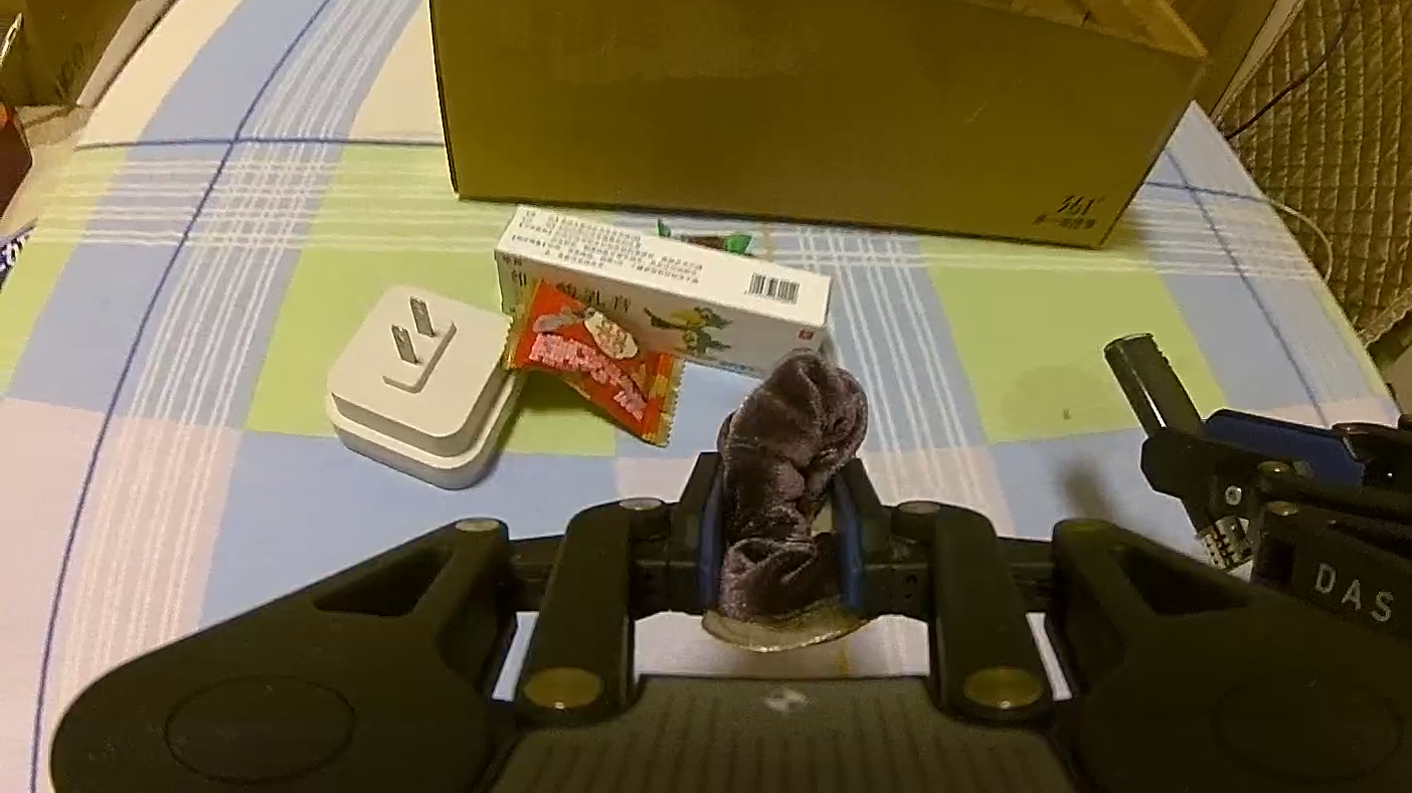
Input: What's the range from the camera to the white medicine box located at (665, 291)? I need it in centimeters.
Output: Maybe 27.0 centimeters.
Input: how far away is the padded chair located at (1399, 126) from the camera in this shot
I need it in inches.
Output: Maybe 26.1 inches.
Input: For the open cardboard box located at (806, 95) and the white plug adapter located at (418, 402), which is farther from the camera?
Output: The open cardboard box, it's more distant.
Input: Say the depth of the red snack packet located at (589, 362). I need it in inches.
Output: 10.0 inches.
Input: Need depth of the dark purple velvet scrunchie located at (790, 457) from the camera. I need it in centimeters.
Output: About 13.8 centimeters.
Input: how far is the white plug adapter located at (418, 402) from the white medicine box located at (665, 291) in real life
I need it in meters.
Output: Close to 0.097 meters.
